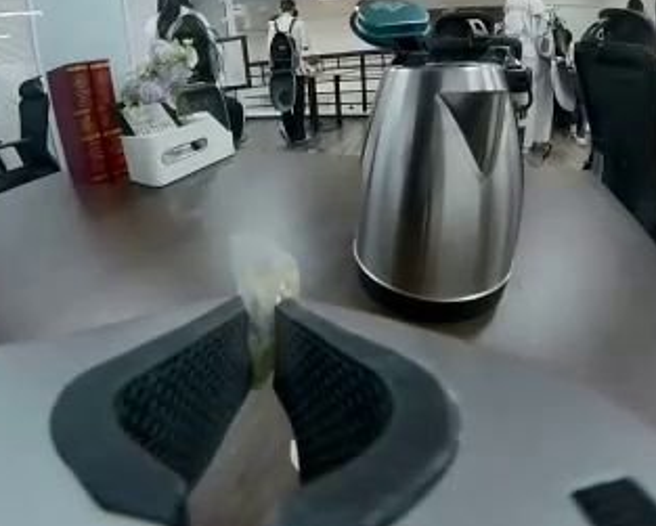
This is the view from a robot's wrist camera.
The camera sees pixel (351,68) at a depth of 385.8 centimeters.
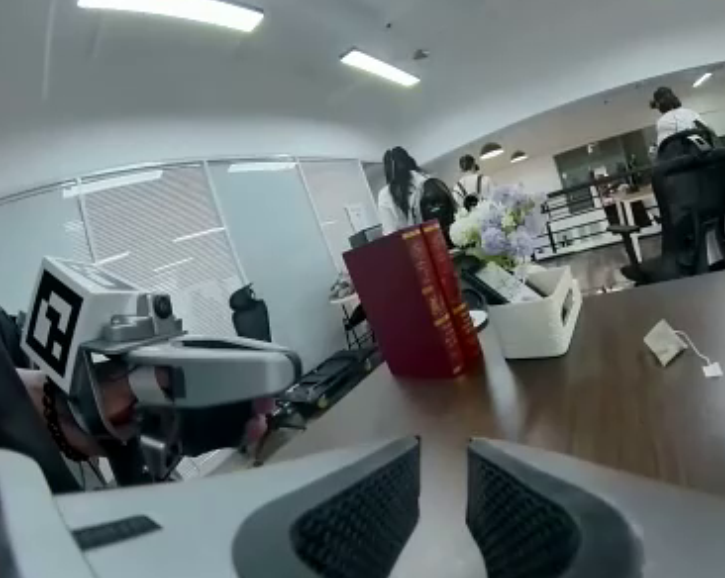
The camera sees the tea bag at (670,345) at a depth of 25.4 centimeters.
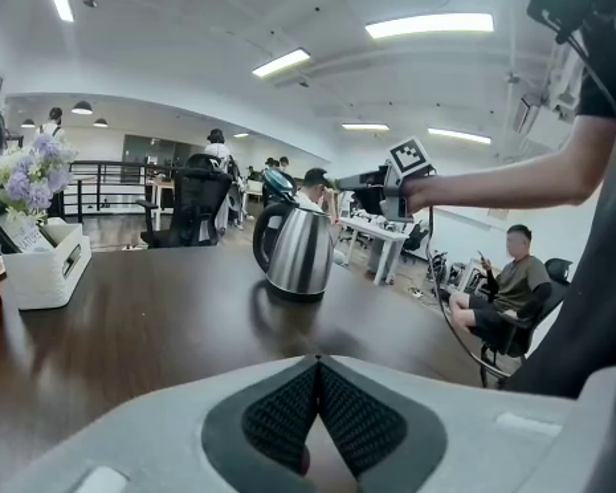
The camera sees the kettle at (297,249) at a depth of 44.2 centimeters.
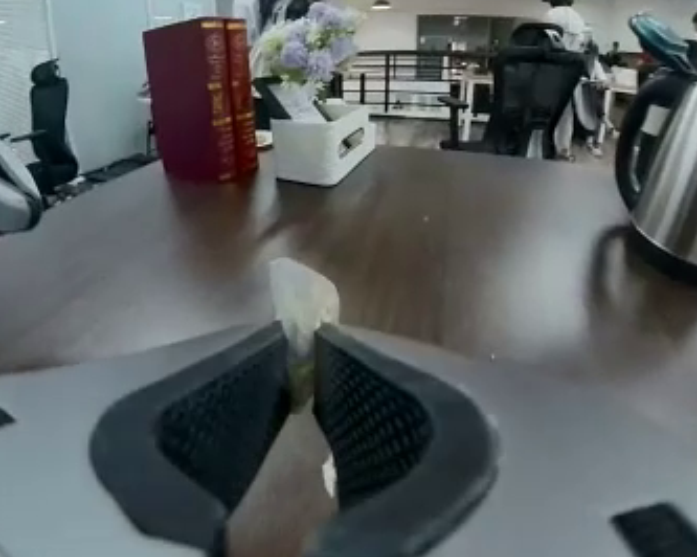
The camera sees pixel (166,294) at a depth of 28.2 centimeters.
